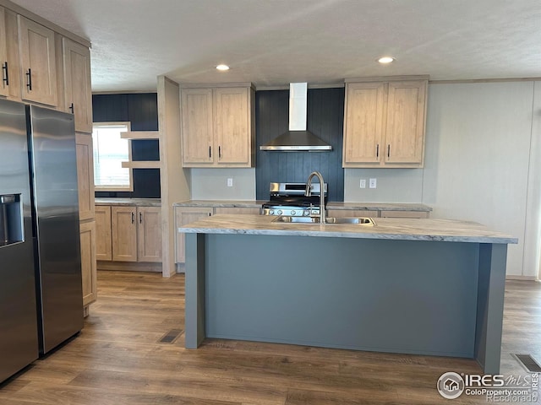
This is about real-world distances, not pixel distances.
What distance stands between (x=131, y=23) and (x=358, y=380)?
2982mm

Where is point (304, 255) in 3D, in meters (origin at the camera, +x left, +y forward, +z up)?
(-0.25, 2.67, -0.39)

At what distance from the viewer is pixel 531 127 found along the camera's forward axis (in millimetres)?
4355

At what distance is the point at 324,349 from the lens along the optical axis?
2.67 m

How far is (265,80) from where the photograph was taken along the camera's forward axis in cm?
450

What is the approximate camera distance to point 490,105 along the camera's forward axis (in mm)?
4414

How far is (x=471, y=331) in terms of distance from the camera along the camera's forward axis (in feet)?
8.32

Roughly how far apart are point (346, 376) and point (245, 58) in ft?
9.70

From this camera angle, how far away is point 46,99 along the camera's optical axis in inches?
107

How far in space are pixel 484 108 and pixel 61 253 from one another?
188 inches

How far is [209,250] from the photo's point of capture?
279 cm

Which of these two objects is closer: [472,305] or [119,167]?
[472,305]

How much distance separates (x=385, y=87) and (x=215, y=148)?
7.27ft

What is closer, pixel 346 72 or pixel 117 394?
pixel 117 394

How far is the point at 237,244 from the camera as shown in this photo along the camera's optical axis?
2.77m

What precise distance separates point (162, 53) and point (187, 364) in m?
2.75

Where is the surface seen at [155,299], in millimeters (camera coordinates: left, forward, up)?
(1185, 3711, -994)

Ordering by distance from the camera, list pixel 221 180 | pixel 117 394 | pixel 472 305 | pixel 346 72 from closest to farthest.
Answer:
pixel 117 394, pixel 472 305, pixel 346 72, pixel 221 180

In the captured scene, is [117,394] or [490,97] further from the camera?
[490,97]

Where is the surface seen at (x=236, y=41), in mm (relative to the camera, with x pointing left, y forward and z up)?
(296, 3125, 1393)

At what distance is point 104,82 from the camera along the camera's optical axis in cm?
454

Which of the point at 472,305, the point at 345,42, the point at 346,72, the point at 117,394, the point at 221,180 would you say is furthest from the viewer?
the point at 221,180

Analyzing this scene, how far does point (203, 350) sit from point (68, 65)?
2.51 m
